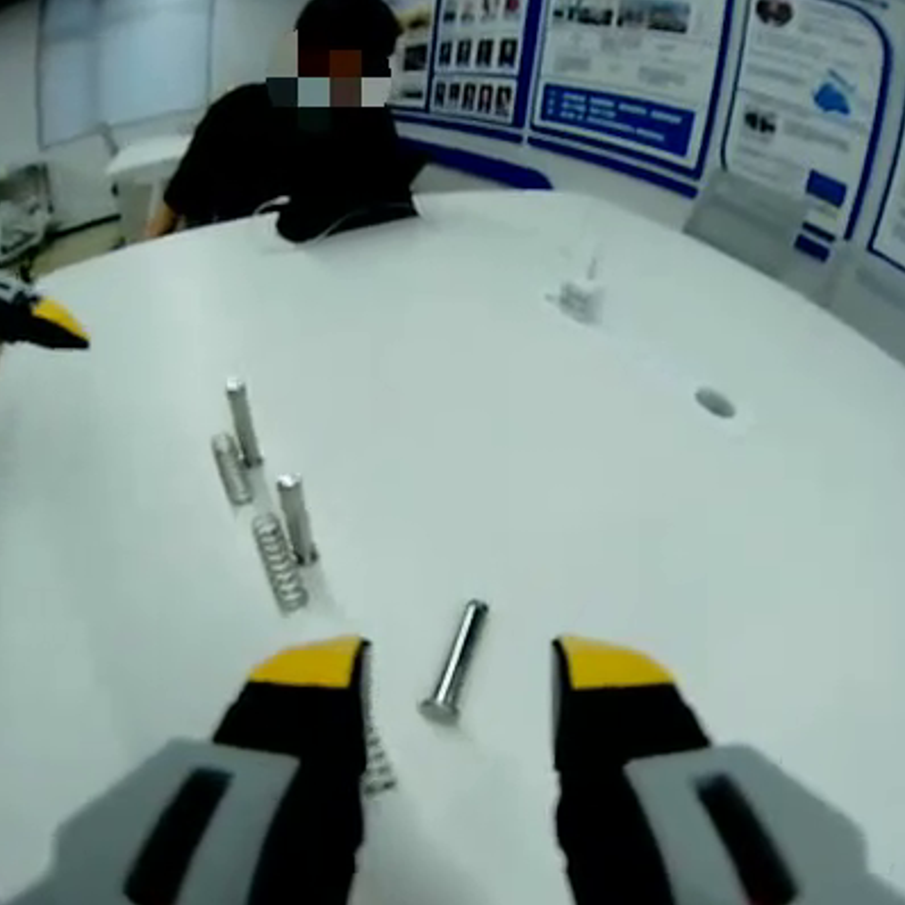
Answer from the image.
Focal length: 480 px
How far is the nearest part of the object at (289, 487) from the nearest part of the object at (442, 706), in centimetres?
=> 7.8
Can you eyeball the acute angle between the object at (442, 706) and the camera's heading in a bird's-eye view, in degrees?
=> 13
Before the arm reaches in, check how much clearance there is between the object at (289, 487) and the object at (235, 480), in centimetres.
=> 5.1
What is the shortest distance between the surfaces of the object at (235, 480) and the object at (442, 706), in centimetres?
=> 13.5
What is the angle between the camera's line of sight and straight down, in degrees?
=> 47
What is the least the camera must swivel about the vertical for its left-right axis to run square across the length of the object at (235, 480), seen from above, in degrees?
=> 37
